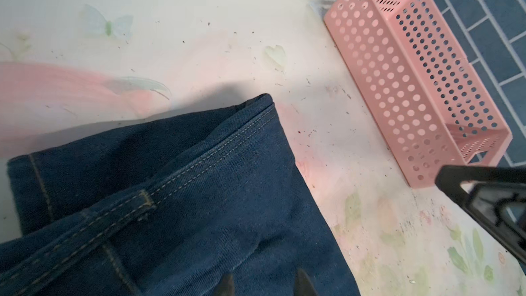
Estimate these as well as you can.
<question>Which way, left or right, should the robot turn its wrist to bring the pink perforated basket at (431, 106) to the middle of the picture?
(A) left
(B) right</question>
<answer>B</answer>
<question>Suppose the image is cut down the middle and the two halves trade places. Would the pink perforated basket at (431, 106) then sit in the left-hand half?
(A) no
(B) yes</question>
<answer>B</answer>
